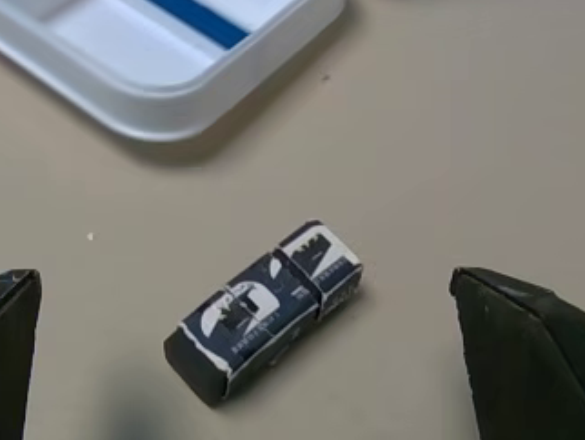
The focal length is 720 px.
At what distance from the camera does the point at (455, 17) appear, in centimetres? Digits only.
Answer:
21.6
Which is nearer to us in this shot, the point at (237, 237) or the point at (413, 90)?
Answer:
point at (237, 237)
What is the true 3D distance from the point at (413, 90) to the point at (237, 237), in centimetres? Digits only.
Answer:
6.7
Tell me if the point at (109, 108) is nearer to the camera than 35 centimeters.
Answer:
yes
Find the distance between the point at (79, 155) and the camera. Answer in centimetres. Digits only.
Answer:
17.7
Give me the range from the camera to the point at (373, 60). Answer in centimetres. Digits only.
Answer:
20.5
